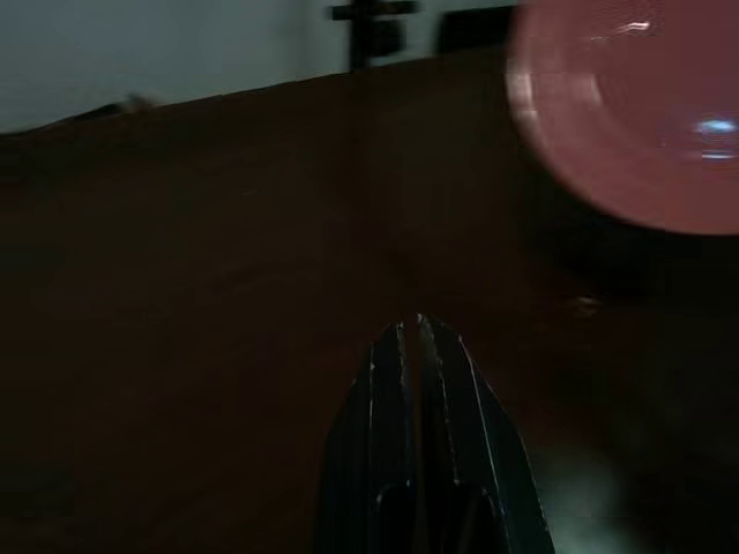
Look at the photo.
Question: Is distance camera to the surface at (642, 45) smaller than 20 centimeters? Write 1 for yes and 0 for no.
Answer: 0

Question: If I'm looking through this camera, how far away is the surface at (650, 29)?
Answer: 26.9 centimeters.

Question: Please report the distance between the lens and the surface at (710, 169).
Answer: 25.8 centimeters.

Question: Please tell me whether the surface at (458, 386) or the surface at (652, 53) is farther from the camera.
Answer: The surface at (652, 53).

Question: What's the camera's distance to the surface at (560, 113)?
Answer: 28.3 centimeters.

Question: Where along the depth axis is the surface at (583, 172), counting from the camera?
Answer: 27.1 centimeters.

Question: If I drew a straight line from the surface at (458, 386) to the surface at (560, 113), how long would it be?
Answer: 25.2 centimeters.

